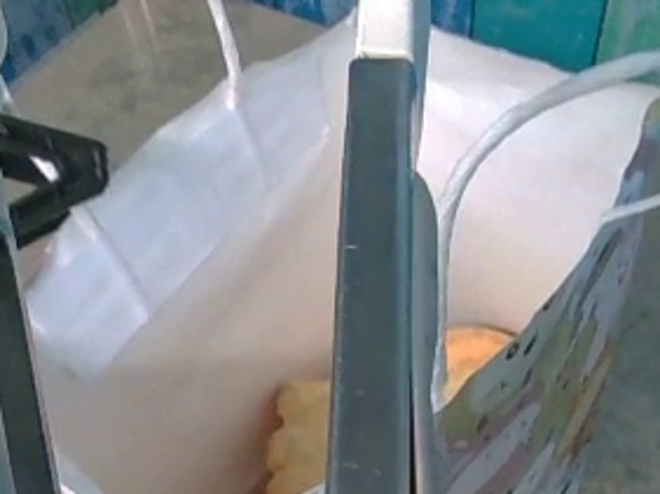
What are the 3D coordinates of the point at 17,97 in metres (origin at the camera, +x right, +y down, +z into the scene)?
(-0.270, -0.130, 0.778)

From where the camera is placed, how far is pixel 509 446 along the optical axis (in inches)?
11.94

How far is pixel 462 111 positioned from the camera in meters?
0.361

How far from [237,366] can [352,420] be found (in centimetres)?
32.0

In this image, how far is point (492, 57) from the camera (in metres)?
0.348

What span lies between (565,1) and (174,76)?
0.304 m

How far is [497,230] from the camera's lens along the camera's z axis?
397 mm

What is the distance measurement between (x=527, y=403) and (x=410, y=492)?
22.2 cm

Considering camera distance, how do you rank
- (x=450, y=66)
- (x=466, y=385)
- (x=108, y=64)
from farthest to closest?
(x=108, y=64)
(x=450, y=66)
(x=466, y=385)

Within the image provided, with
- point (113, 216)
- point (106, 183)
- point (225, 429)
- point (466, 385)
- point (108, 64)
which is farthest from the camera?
point (108, 64)

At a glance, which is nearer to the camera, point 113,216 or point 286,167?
point 113,216

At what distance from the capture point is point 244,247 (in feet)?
1.212

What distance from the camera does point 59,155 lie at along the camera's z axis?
10.90 inches

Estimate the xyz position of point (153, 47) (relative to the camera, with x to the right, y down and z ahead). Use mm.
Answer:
(-154, -171, 799)

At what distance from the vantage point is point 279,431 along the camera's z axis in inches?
16.84

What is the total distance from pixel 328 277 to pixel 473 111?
10.9cm

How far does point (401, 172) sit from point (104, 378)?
247 mm

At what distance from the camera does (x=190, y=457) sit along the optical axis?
1.309 ft

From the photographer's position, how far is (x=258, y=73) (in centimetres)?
34.4

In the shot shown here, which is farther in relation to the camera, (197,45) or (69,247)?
(197,45)

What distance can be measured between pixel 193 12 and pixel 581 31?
0.332m

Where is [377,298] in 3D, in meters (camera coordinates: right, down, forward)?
(0.004, 0.005, 0.091)

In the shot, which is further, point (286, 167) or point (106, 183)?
point (286, 167)
